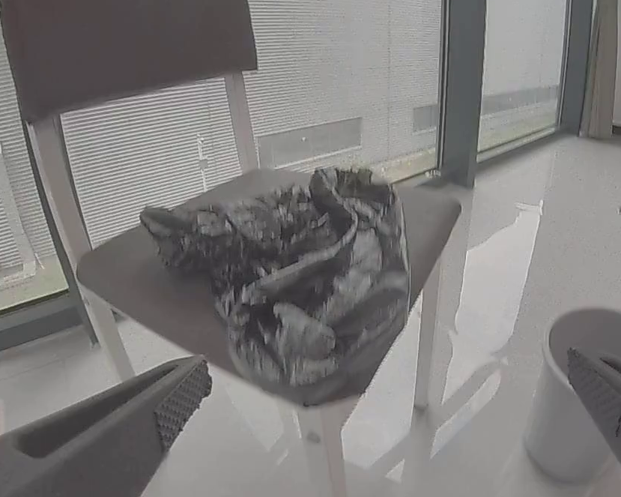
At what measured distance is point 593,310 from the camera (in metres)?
0.559

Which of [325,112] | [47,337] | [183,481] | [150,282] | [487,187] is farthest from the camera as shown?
[487,187]

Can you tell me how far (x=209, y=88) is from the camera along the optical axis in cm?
100.4

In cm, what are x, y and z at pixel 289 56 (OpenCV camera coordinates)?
(-7.7, -57.6, 109.3)

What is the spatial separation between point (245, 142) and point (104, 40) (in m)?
0.314

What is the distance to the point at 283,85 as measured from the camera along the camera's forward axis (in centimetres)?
112.1

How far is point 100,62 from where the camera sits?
1.331ft

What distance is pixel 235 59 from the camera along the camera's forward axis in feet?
1.891

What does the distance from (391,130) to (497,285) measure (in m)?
0.746

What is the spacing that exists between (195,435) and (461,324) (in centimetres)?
63.7

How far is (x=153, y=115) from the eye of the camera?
950mm

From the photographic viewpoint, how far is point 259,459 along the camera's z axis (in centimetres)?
67.0

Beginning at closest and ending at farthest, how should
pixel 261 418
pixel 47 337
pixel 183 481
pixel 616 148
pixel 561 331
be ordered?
pixel 561 331 → pixel 183 481 → pixel 261 418 → pixel 47 337 → pixel 616 148

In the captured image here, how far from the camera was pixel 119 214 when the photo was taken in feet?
3.303

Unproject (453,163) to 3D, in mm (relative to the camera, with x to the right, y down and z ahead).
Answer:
(634, -369, 1620)

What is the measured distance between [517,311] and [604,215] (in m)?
0.800

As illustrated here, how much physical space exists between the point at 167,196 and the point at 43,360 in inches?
20.67

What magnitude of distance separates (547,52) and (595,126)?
2.278ft

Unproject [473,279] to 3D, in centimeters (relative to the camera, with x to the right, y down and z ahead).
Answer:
(46.5, 10.0, 106.8)

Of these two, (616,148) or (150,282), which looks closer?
(150,282)

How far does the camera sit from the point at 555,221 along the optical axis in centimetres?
129.9

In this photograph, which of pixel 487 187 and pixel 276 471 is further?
pixel 487 187

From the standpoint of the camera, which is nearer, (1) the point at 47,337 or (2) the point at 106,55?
(2) the point at 106,55
